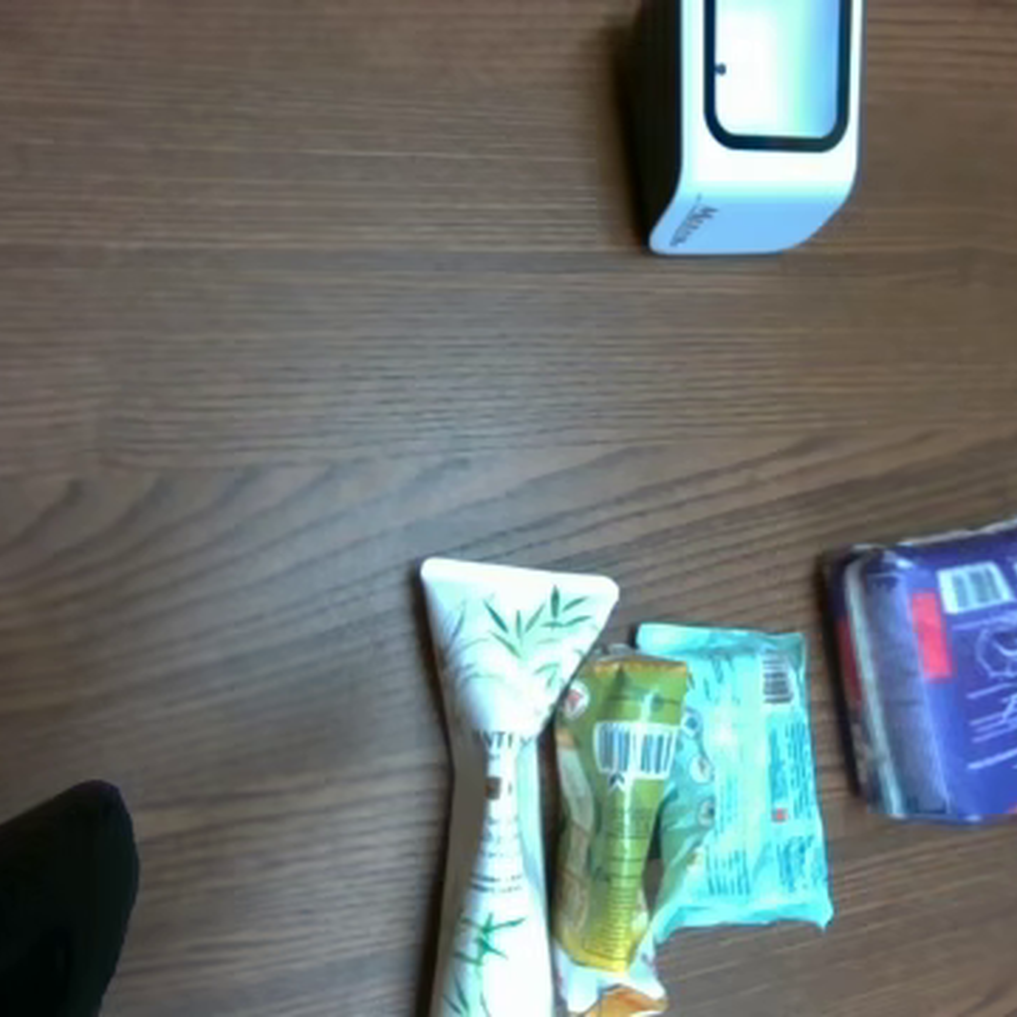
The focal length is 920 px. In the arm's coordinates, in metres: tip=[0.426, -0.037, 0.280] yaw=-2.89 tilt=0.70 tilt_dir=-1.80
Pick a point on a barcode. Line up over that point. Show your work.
Barcode: at (637, 747)
Where the gripper would land: (329, 701)
Offset right in the image ≈ 0.106 m
Offset up in the image ≈ -0.015 m
Image right, in the arm's axes = (cos(yaw), sin(yaw)) = (cos(-2.89), sin(-2.89)) = (-0.969, -0.249)
Image up, in the arm's axes = (-sin(yaw), cos(yaw)) = (0.249, -0.969)
Move = offset right · image right + offset up · image up = 0.106 · (-0.969, -0.249) + (-0.015) · (0.249, -0.969) = (-0.106, -0.012) m
Goal = tip + move = (0.426, -0.037) + (-0.106, -0.012) = (0.320, -0.049) m
Length of the move = √((-0.106)² + (-0.012)²) = 0.107 m
Already lined up (within 0.02 m)? 0.107 ≥ 0.02, so no
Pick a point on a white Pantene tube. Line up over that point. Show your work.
White Pantene tube: at (518, 617)
Where the gripper would land: (329, 701)
Offset right in the image ≈ 0.068 m
Offset up in the image ≈ 0.033 m
Image right, in the arm's axes = (cos(yaw), sin(yaw)) = (cos(-2.89), sin(-2.89)) = (-0.969, -0.249)
Image up, in the arm's axes = (-sin(yaw), cos(yaw)) = (0.249, -0.969)
Move = offset right · image right + offset up · image up = 0.068 · (-0.969, -0.249) + 0.033 · (0.249, -0.969) = (-0.058, -0.049) m
Goal = tip + move = (0.426, -0.037) + (-0.058, -0.049) = (0.368, -0.086) m
Length of the move = √((-0.058)² + (-0.049)²) = 0.076 m
Already lined up (within 0.02 m)? 0.076 ≥ 0.02, so no
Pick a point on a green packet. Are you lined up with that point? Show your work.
Green packet: at (744, 846)
Where the gripper would land: (329, 701)
Offset right in the image ≈ 0.160 m
Offset up in the image ≈ -0.058 m
Image right, in the arm's axes = (cos(yaw), sin(yaw)) = (cos(-2.89), sin(-2.89)) = (-0.969, -0.249)
Image up, in the arm's axes = (-sin(yaw), cos(yaw)) = (0.249, -0.969)
Move = offset right · image right + offset up · image up = 0.160 · (-0.969, -0.249) + (-0.058) · (0.249, -0.969) = (-0.169, 0.016) m
Goal = tip + move = (0.426, -0.037) + (-0.169, 0.016) = (0.257, -0.021) m
Length of the move = √((-0.169)² + 0.016²) = 0.170 m
Lined up (within 0.02 m)? 0.170 ≥ 0.02, so no
